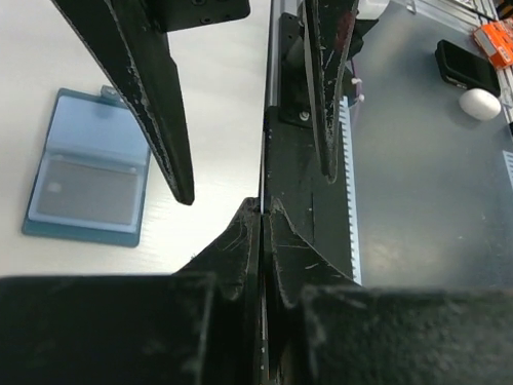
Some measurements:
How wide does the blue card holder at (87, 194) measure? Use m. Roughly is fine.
0.10 m

